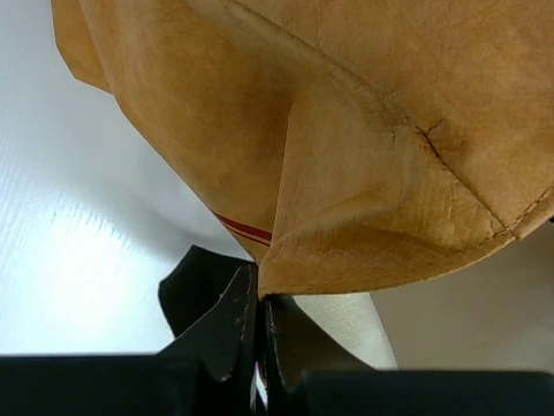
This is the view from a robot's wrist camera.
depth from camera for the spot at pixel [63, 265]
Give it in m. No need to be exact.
0.31m

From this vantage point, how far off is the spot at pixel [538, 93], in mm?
88mm

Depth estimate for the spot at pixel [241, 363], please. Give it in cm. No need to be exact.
8cm

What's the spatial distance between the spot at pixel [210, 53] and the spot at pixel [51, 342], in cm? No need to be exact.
27cm

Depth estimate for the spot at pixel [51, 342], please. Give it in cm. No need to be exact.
32cm

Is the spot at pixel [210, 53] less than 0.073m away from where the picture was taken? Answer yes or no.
No

